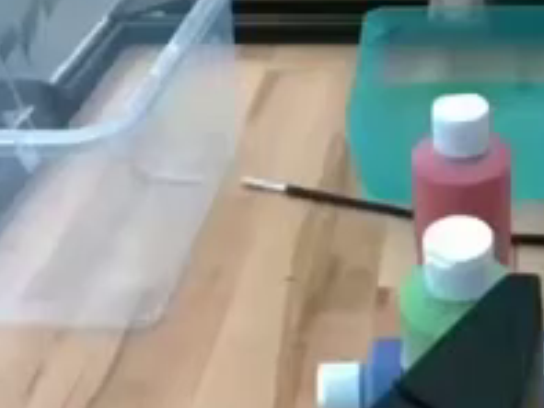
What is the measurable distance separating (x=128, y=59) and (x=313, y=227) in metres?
0.29

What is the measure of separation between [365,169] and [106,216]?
185mm

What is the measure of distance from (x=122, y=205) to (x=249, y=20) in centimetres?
40.1

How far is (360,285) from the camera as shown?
0.57 meters

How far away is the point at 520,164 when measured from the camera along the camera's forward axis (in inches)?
23.29

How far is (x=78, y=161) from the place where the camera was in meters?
0.49

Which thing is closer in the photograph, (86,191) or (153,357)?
(86,191)

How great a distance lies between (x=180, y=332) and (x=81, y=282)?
6.2 centimetres

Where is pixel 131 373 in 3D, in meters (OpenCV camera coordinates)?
(-0.074, 0.094, 0.542)

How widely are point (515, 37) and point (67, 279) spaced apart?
1.368ft

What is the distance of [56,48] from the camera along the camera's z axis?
75.0cm

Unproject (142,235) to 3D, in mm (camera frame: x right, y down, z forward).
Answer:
(-68, 17, 537)

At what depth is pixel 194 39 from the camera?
55.6 cm

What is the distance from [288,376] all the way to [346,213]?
0.483 ft

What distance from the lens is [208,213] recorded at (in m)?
0.65

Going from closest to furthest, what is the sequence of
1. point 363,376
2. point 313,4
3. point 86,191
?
point 363,376 < point 86,191 < point 313,4

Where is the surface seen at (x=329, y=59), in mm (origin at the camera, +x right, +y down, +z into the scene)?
(53, -130, 811)

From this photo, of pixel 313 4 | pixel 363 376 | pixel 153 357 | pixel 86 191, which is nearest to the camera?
pixel 363 376

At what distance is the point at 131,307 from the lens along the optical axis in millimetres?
563

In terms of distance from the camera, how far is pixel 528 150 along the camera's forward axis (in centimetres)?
58.4

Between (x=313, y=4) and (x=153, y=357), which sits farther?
(x=313, y=4)

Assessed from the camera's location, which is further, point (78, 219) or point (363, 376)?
point (78, 219)

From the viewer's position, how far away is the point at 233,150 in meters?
0.70
